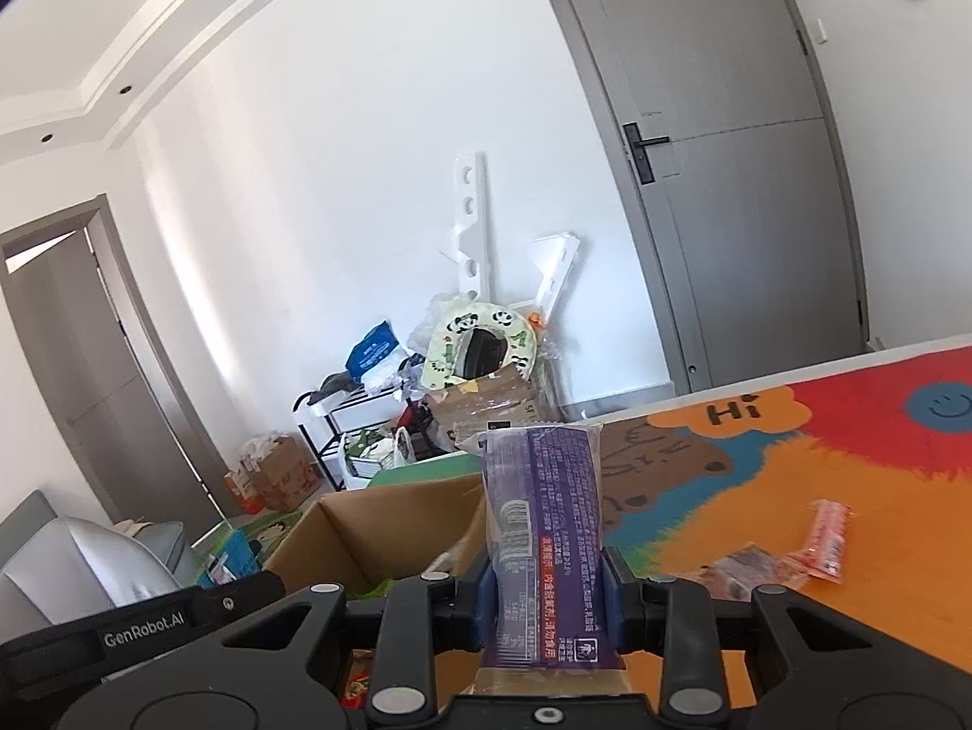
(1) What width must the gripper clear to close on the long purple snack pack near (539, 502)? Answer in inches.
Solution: approx. 1in
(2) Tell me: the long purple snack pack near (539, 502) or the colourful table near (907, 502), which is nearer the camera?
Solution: the long purple snack pack
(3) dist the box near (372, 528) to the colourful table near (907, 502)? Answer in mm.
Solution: approx. 388mm
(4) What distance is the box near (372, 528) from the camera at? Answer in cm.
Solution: approx. 35cm
